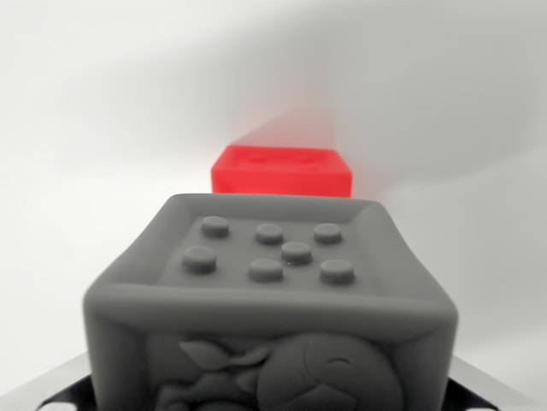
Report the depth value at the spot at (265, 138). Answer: 21.3 centimeters
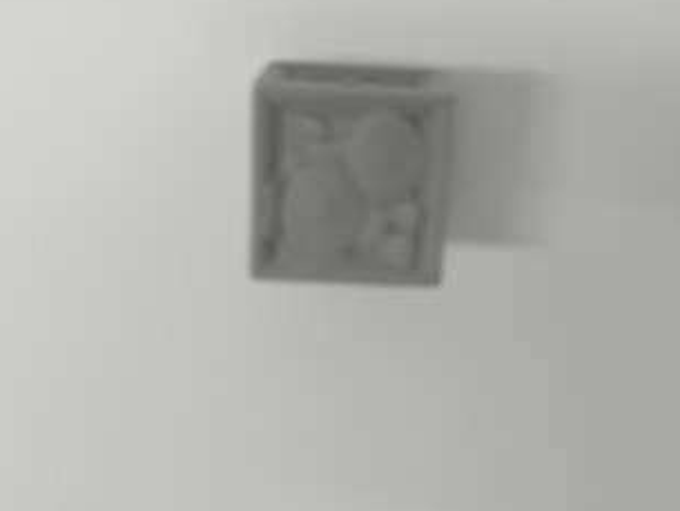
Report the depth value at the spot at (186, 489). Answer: 38.4 centimeters
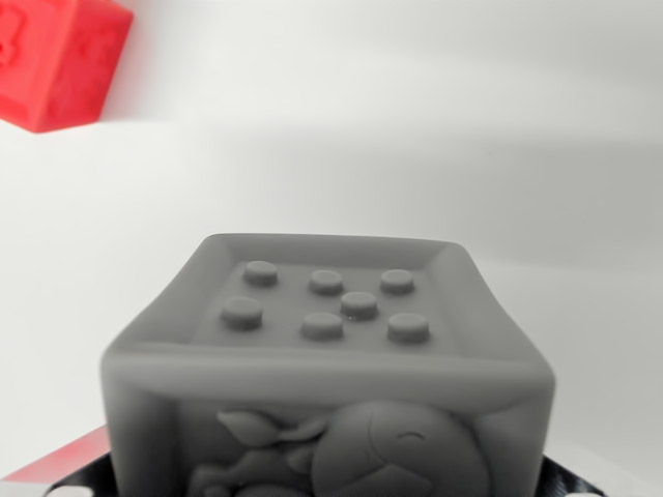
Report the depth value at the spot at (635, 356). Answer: 28.0 centimeters
